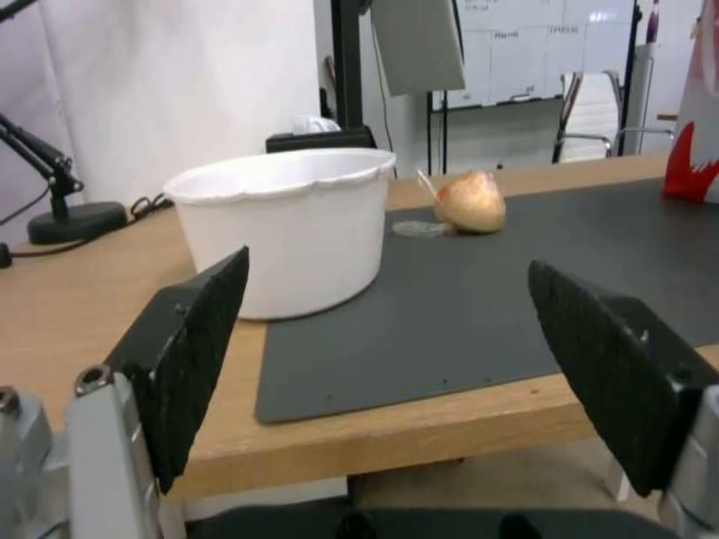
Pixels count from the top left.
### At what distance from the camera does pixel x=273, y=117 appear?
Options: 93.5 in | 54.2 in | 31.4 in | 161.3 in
31.4 in

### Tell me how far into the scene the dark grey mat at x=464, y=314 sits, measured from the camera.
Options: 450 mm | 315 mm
315 mm

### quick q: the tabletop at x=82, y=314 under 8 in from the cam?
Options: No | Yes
No

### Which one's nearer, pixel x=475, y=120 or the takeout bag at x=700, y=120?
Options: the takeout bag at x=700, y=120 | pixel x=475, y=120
the takeout bag at x=700, y=120

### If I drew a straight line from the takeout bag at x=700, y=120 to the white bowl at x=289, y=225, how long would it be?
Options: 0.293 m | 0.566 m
0.566 m

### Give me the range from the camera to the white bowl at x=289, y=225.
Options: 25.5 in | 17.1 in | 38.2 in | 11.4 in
11.4 in

